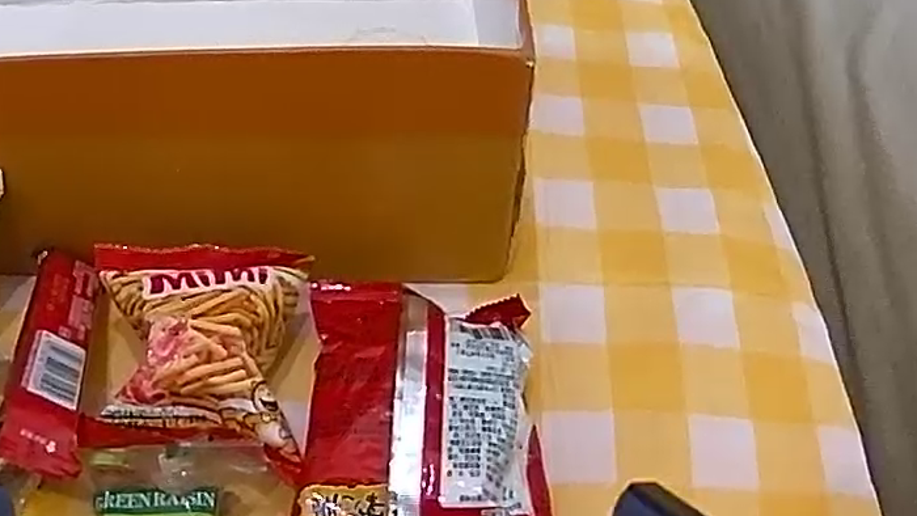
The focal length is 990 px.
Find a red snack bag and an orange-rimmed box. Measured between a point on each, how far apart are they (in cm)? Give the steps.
Red snack bag: pixel (422, 465), depth ≈ 30.0 cm
Orange-rimmed box: pixel (189, 81), depth ≈ 32.4 cm
Difference in the image plane ≈ 14.5 cm
Depth difference = 32.4 - 30.0 = 2.4 cm
Distance = √(difference in the image plane² + depth difference²) = √(14.5² + 2.4²) = 14.7 cm
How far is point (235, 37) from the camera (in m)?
0.508
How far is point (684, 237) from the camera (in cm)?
40.0
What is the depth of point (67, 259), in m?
0.377
